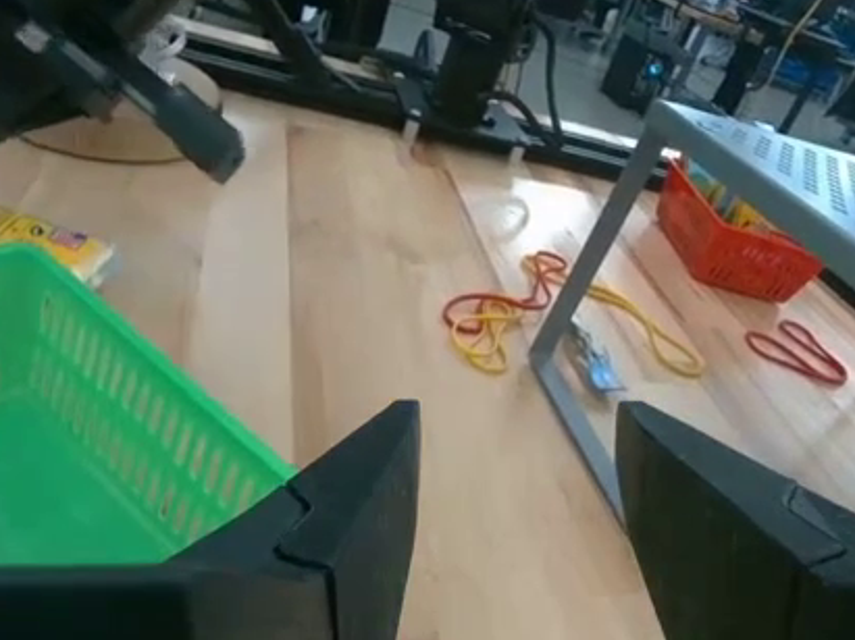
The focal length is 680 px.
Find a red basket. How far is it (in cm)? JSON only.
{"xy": [747, 262], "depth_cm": 55.2}
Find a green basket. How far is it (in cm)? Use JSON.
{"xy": [21, 443], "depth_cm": 23.2}
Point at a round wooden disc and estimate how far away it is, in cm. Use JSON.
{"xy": [123, 140], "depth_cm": 40.9}
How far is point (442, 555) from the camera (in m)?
0.255
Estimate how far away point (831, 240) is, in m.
0.227
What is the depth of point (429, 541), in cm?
25.9
